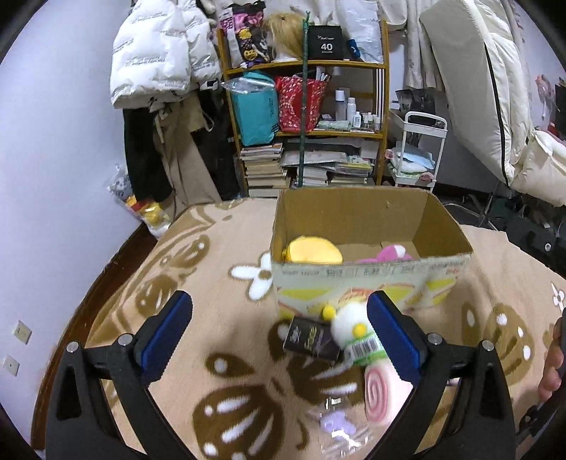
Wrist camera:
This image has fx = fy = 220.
Determine whether the spot at pixel (350, 346) is positioned farther from the camera than the spot at pixel (372, 194). Yes or no? no
From this vantage point, how far off is the spot at pixel (227, 116), in cm? Digits only. 98.4
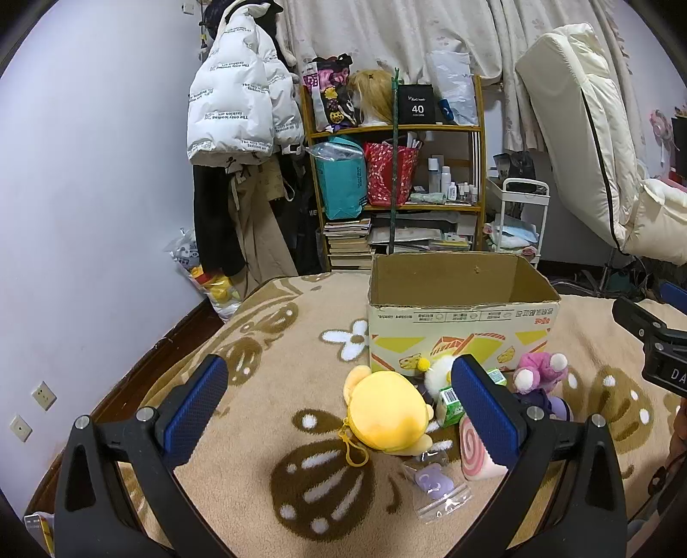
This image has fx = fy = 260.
Determine whether the spot at pixel (331, 204) is positioned farther from the camera than the spot at pixel (224, 336). Yes or no? yes
From this vantage point, how far off is the spot at pixel (389, 480), in cm? Digits only. 20.8
